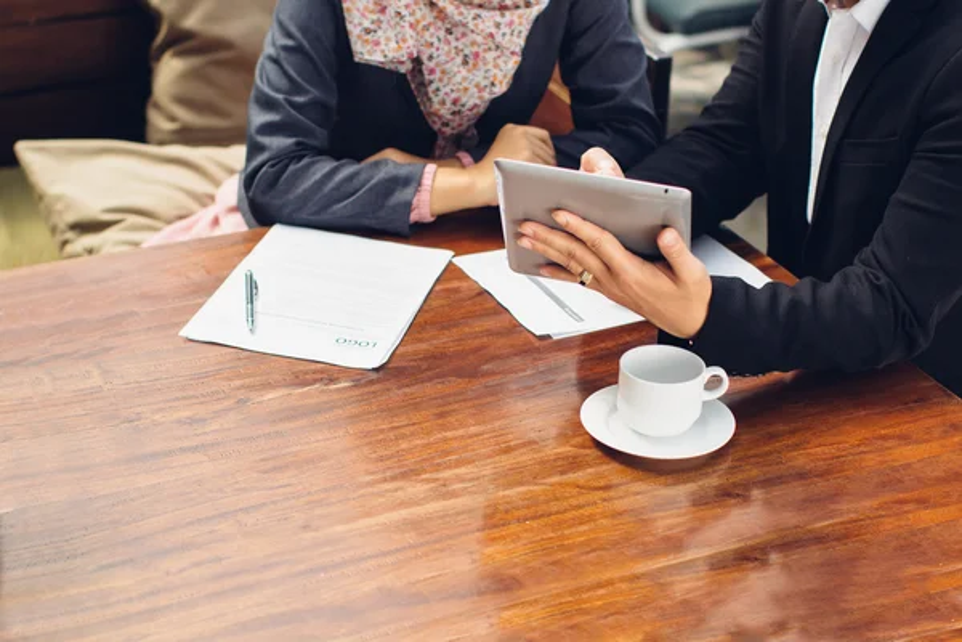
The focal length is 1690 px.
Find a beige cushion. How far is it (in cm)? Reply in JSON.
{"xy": [121, 188], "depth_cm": 270.6}
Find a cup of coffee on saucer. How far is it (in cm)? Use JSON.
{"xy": [661, 406], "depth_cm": 165.3}
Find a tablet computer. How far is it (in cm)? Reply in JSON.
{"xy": [589, 204], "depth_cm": 171.1}
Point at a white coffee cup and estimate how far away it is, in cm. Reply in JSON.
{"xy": [664, 389], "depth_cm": 163.8}
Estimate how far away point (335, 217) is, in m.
2.105
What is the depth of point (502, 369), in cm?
180.6
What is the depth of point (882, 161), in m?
1.921
